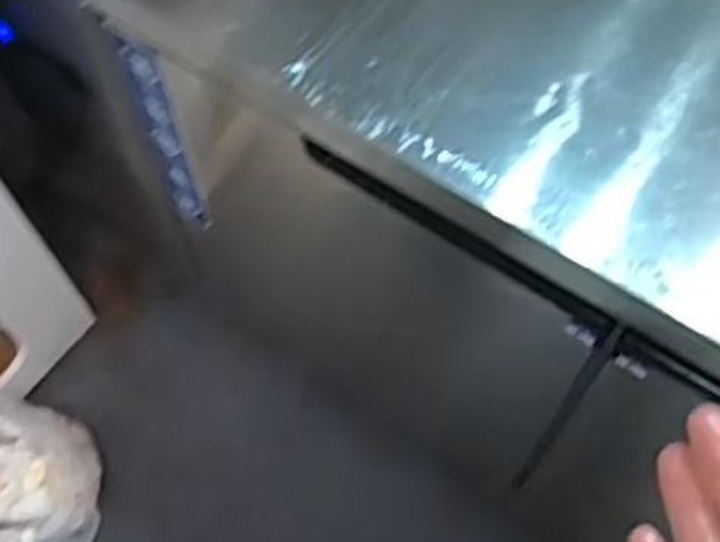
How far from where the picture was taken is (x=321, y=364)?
58.14 inches

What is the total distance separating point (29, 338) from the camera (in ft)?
4.490

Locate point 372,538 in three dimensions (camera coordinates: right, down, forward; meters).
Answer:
(0.018, 0.416, 1.407)

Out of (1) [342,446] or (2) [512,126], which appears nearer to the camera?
(2) [512,126]

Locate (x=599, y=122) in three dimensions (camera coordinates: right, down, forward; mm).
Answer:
(477, -298, 1808)

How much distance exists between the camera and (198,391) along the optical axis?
1432 mm

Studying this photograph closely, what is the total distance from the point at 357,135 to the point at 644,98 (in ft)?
3.844

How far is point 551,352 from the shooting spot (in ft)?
4.519

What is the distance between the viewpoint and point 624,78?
1.717 meters

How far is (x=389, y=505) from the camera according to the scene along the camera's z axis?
55.87 inches

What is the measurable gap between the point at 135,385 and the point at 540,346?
0.647 metres

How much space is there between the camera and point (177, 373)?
1.425 metres

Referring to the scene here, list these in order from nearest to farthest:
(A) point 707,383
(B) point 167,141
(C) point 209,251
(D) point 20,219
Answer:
(A) point 707,383 → (B) point 167,141 → (D) point 20,219 → (C) point 209,251

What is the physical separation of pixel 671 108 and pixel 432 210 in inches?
44.24

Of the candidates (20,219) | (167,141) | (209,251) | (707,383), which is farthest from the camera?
(209,251)

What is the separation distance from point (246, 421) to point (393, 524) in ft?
0.928

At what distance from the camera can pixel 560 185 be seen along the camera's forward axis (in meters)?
1.918

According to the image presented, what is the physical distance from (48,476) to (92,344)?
26.0cm

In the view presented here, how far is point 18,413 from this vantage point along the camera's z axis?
4.375ft

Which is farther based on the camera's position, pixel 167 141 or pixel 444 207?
pixel 167 141

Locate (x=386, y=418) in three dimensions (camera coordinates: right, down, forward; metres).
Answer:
(0.040, 0.235, 1.444)

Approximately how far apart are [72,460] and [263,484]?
29.8 cm
